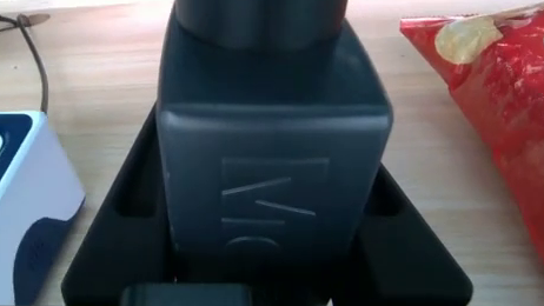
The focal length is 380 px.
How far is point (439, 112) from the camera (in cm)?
27.0
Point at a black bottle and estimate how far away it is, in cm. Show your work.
Location: (277, 114)
Endpoints: (159, 91), (384, 91)
Size in pixels = 384 − 159 = 225 px
Actual size ≈ 3.6 cm
Distance = focal length × actual size / size in pixels = 380 × 3.6 / 225 = 6.1 cm
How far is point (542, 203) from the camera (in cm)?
16.7
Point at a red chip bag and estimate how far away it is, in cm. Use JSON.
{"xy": [512, 58], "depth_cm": 19.9}
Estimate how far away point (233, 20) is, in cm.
6.5
